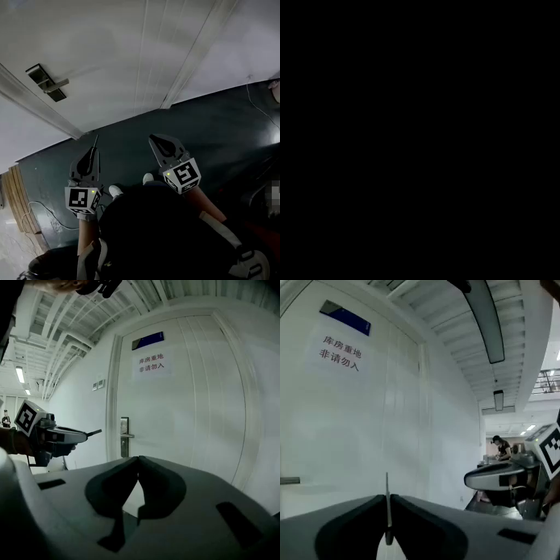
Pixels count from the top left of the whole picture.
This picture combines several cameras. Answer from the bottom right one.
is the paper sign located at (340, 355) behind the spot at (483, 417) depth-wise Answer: No.
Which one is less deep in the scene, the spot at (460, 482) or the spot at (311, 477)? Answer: spot at (311, 477)
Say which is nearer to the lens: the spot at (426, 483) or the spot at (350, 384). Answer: spot at (350, 384)
